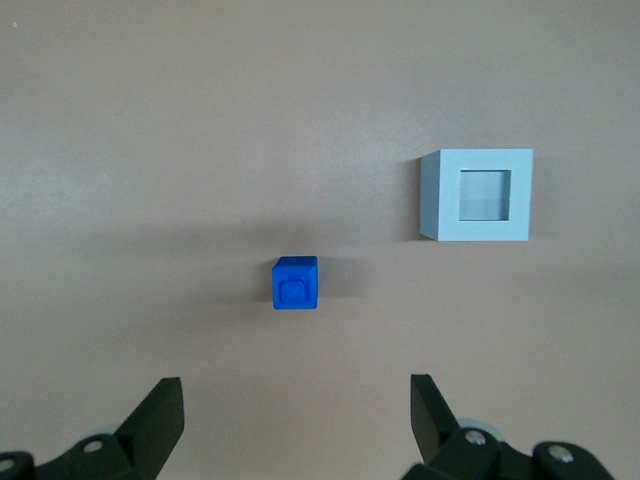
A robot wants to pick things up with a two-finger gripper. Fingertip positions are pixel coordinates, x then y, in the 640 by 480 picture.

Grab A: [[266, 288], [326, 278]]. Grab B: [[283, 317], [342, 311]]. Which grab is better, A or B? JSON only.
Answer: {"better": "A", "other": "slips"}

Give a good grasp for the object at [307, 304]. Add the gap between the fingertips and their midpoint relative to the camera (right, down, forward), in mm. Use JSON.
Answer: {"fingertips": [[266, 285], [326, 282]], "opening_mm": 66, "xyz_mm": [-31, 47, 423]}

